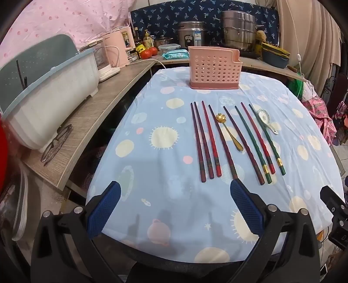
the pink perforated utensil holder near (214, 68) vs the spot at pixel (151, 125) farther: the pink perforated utensil holder near (214, 68)
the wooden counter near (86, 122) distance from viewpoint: 29.7 centimetres
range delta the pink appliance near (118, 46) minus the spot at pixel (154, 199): 35.3 centimetres
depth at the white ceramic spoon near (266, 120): 30.1 centimetres
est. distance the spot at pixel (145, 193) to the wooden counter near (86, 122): 24.4 centimetres
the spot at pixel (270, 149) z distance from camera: 24.1 centimetres
